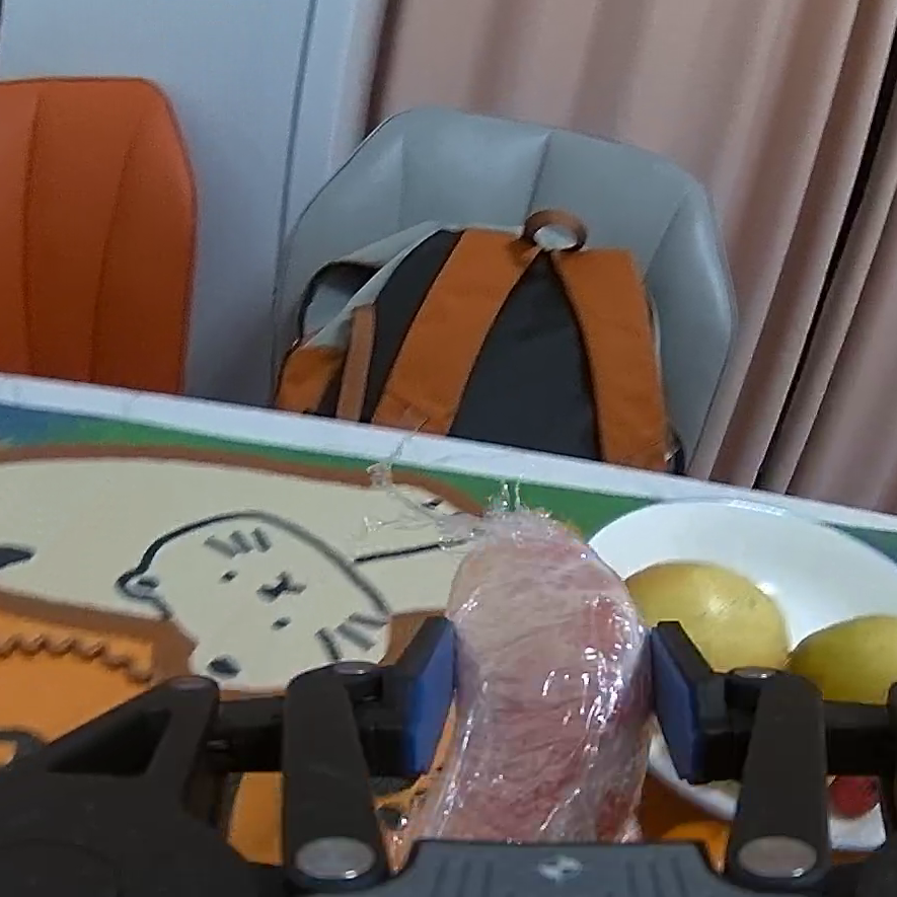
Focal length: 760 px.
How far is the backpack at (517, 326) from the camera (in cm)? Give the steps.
True span ≈ 34.4 cm
Edges: (305, 292), (655, 348)
Span in pixels = √((655 − 305)² + (348 − 292)²) = 354 px
Distance = focal length × true span / span in pixels = 760 × 34.4 / 354 = 73.9 cm
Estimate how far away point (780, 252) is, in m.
1.458
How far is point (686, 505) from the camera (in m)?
0.369
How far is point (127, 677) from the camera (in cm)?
24.6
